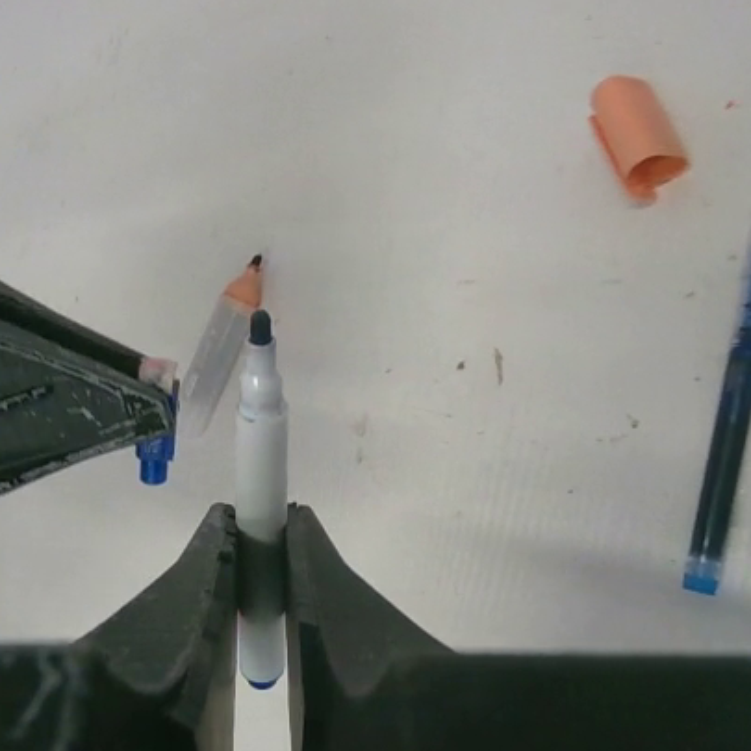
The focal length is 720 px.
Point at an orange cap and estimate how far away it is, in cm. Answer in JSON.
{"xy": [633, 128], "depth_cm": 24.7}
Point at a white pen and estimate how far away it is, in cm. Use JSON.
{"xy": [262, 416], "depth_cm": 11.7}
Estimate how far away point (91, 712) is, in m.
0.032
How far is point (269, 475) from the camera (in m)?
0.122
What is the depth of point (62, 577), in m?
0.458
